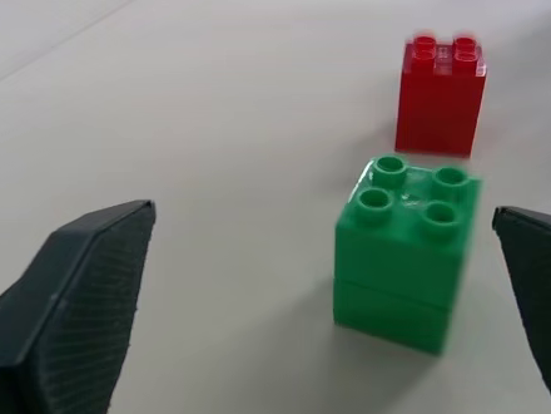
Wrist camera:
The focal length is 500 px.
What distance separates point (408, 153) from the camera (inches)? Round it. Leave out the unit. 8
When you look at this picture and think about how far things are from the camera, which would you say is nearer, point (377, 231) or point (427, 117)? point (377, 231)
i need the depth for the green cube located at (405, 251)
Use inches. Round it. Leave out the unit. 5
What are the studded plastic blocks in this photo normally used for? Building things in play
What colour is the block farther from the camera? Red
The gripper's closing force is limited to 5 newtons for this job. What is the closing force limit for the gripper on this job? The closing force limit is 5 newtons.
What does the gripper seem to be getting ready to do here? It seems to be getting ready to grasp the nearer green block.
